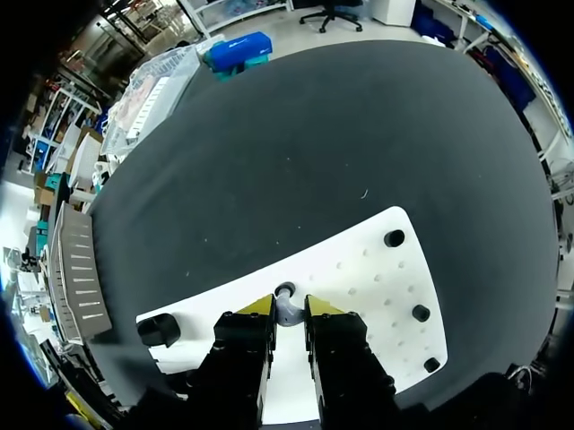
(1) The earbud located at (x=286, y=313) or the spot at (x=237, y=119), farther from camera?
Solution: the spot at (x=237, y=119)
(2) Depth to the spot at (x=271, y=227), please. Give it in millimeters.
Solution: About 141 mm from the camera.
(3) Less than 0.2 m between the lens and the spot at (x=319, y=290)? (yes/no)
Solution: yes
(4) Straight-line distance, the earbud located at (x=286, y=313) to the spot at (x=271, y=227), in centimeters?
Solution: I get 6.8 cm.
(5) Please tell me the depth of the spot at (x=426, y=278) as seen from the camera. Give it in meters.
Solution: About 0.108 m from the camera.
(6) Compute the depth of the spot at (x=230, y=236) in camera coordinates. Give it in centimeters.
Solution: The spot at (x=230, y=236) sits about 14.7 cm away.
